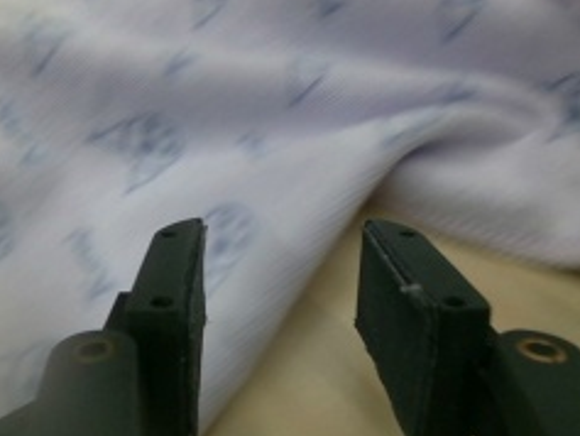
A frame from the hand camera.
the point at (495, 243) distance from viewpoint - 15.5 cm
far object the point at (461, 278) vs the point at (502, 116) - the point at (502, 116)
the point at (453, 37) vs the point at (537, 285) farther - the point at (453, 37)
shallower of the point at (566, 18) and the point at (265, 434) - the point at (265, 434)
